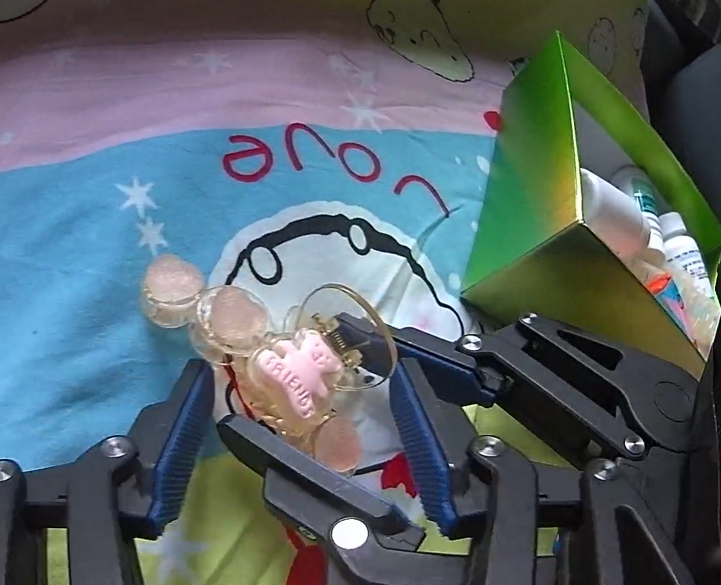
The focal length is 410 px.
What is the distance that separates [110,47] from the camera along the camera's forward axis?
145 mm

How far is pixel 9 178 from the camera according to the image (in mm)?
106

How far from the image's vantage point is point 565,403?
0.354 ft

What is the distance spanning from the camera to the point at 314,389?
0.107 m

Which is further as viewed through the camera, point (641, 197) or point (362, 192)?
point (641, 197)

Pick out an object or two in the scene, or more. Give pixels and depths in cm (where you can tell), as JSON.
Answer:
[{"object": "cartoon-print sheet", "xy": [39, 273], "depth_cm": 10.3}, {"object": "clear amber hair clip", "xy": [300, 379]}, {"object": "open shiny green box", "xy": [527, 205], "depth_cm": 16.8}]

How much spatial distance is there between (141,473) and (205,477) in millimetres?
45

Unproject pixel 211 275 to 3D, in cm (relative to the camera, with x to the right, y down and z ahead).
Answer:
(-5.0, -0.5, 13.2)

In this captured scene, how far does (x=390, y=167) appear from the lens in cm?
19.2

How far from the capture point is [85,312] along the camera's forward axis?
0.105 meters

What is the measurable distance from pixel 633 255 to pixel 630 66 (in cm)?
40.5

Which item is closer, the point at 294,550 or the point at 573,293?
the point at 294,550

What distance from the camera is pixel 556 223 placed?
13.9 cm

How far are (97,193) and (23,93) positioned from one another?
74mm

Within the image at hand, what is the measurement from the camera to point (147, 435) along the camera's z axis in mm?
81

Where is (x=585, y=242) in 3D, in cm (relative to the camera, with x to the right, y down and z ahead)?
(8.1, -1.6, 13.1)

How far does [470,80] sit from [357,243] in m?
0.199

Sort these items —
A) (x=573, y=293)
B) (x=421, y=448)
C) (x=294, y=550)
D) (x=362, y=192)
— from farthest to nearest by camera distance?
(x=362, y=192)
(x=573, y=293)
(x=294, y=550)
(x=421, y=448)
